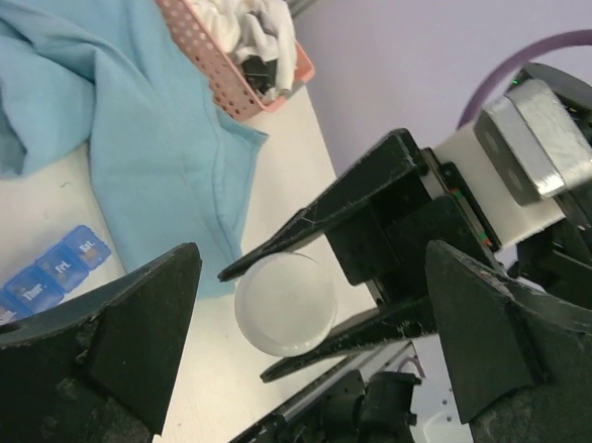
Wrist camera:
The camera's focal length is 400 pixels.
jaw tips to the blue organiser strip at (x=40, y=286) forward along the gripper's pointing direction ... 2.9 inches
left/right shift for the blue organiser strip at (x=40, y=286) ... left 8.9 inches
